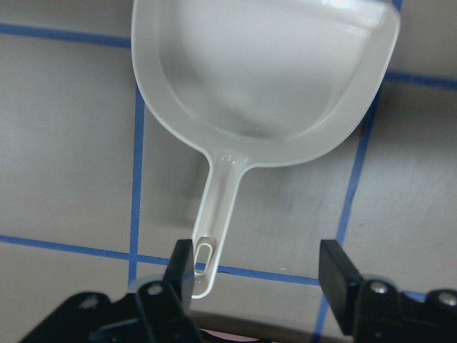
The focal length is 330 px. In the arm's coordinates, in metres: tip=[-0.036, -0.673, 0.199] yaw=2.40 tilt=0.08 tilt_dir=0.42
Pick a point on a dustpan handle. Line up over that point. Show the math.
Dustpan handle: pixel (227, 169)
Going straight down, the gripper lands at: (255, 163)
Gap right in the image ≈ -0.025 m
Gap up in the image ≈ 0.001 m
Image right, in the arm's axes = (cos(yaw), sin(yaw)) = (cos(2.40), sin(2.40)) = (-0.737, 0.675)
Image up, in the arm's axes = (-sin(yaw), cos(yaw)) = (-0.675, -0.737)
Move = gap right × image right + gap up × image up = -0.025 × (-0.737, 0.675) + 0.001 × (-0.675, -0.737) = (0.018, -0.018) m
Goal = tip + move = (-0.036, -0.673) + (0.018, -0.018) = (-0.018, -0.691) m
Length of the move = √(0.018² + (-0.018)²) = 0.025 m
Already lined up (within 0.02 m)? 0.025 ≥ 0.02, so no
